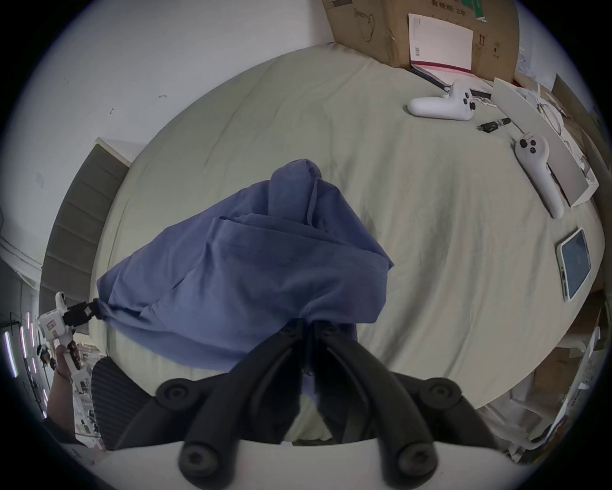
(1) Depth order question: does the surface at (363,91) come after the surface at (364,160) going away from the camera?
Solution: yep
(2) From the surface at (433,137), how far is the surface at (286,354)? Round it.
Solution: 27 cm
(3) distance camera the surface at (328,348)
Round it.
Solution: 7 cm
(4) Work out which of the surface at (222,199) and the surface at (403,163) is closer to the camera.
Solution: the surface at (403,163)
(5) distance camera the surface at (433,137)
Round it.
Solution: 16 cm
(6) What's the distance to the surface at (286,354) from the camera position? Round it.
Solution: 7 cm
